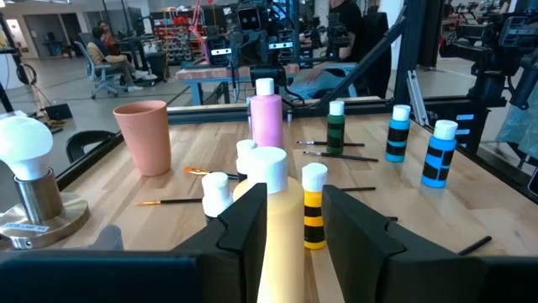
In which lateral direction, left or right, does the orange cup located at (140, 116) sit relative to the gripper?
left
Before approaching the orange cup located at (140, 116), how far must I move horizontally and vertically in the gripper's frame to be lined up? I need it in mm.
left: 219, down: 36
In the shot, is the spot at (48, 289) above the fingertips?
no
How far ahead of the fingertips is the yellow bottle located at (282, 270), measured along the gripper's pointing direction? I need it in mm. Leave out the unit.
51
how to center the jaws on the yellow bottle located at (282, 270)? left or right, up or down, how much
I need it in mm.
left: 2, down: 83
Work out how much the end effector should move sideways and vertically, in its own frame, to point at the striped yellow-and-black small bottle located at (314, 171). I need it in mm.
right: 35, down: 58
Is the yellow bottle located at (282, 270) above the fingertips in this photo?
no
